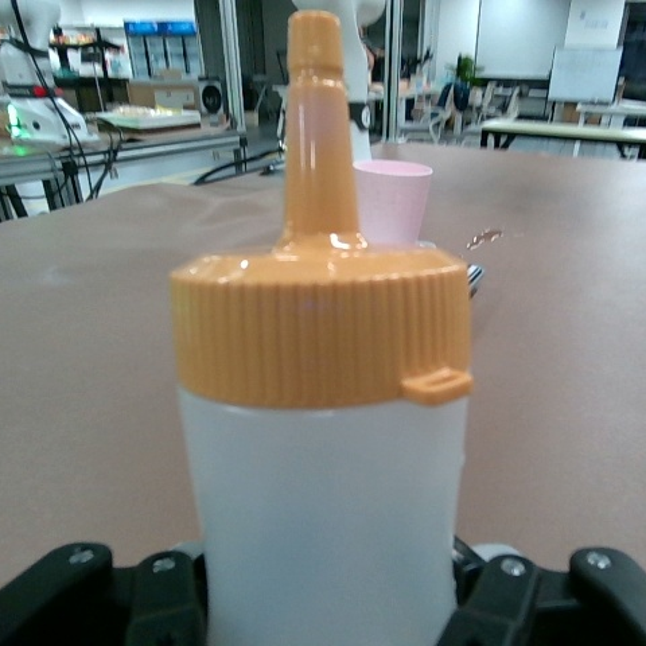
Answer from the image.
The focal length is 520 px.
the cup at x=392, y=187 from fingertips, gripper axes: right 0.02 metres, then up 0.15 metres, then forward 0.32 metres
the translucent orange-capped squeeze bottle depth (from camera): 0.07 metres
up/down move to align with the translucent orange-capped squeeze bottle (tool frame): up 0.07 metres
